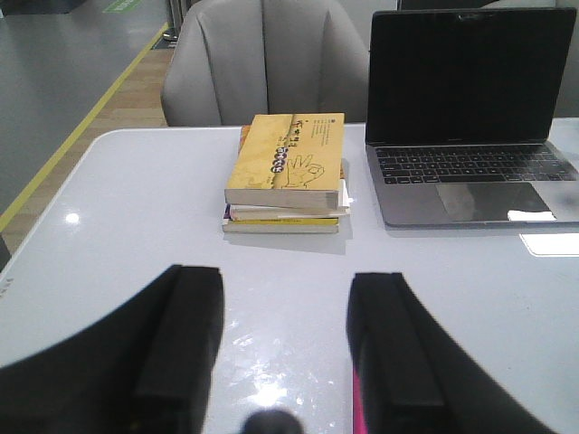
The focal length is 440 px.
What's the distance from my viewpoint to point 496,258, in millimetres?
536 mm
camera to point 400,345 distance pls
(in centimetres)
8.4 cm
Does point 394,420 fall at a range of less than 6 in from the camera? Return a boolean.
true
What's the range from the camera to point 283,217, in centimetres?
57.4 cm
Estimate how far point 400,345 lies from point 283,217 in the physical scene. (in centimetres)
49.1 cm
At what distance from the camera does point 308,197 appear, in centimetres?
55.2 cm
